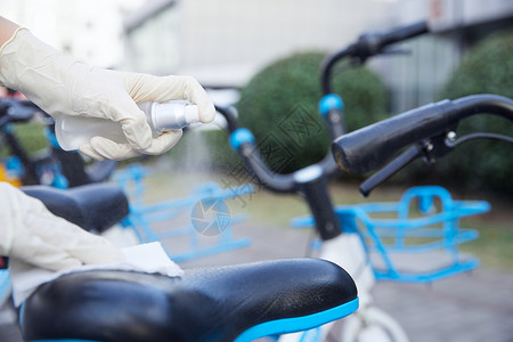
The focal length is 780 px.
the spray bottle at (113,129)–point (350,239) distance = 46.4 centimeters
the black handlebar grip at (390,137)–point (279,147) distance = 10.8 centimeters
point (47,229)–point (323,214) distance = 49.9 centimeters
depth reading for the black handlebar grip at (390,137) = 74.2 centimeters
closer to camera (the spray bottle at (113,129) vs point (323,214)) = The spray bottle at (113,129)
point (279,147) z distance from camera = 77.0 centimeters
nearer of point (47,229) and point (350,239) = Point (47,229)
